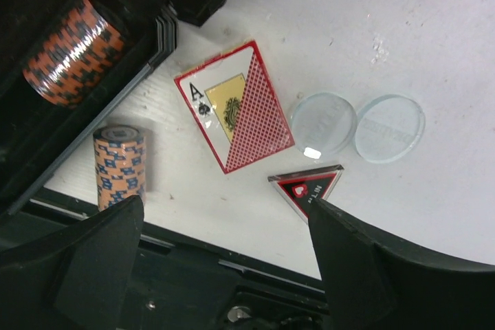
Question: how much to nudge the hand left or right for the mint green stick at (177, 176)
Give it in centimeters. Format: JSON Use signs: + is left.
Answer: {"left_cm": null}

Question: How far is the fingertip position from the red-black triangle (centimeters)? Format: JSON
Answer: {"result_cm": 15.5}

